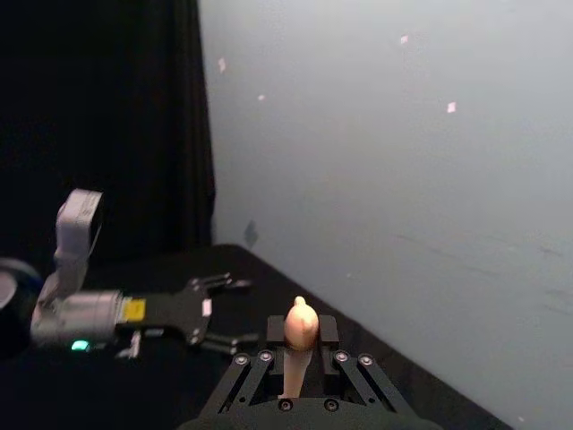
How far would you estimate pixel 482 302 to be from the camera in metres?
0.423

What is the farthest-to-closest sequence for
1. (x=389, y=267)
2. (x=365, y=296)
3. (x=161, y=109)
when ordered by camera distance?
(x=161, y=109)
(x=365, y=296)
(x=389, y=267)

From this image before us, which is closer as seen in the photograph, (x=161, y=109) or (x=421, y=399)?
(x=421, y=399)

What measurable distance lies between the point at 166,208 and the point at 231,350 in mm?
710

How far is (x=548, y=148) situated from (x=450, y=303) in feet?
0.716

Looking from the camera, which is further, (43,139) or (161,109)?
(161,109)

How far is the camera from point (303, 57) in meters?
0.613

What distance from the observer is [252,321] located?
606 mm

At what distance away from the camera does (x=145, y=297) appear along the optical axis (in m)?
0.391

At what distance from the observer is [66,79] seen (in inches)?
31.77

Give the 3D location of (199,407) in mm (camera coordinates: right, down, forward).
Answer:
(-105, 235, 429)

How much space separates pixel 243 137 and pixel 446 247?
0.538 meters

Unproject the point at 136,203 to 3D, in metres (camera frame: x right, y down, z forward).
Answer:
(-0.400, -0.031, 0.950)

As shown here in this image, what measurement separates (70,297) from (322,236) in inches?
16.37

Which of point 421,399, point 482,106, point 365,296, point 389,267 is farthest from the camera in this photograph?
point 365,296

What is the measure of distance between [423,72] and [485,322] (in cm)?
31.6

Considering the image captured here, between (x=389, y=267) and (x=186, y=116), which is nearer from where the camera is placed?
(x=389, y=267)

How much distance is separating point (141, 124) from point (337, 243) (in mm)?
616

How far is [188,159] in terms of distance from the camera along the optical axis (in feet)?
3.135

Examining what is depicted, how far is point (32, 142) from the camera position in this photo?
2.635 ft

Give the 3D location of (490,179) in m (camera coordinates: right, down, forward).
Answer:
(0.230, -0.040, 0.392)

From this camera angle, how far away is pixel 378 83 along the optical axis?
49.4cm

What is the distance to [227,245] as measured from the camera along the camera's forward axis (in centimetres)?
92.4
